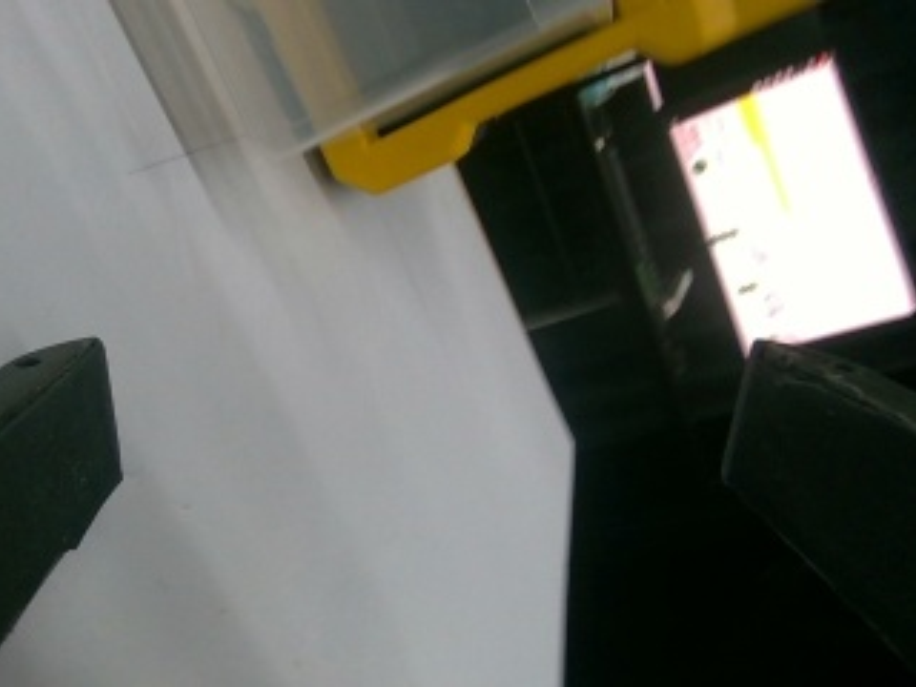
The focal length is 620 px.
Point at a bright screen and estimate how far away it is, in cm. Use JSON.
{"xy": [788, 201], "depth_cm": 147.3}
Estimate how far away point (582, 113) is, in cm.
148.2
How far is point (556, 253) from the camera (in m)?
1.68
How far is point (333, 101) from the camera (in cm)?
14.6
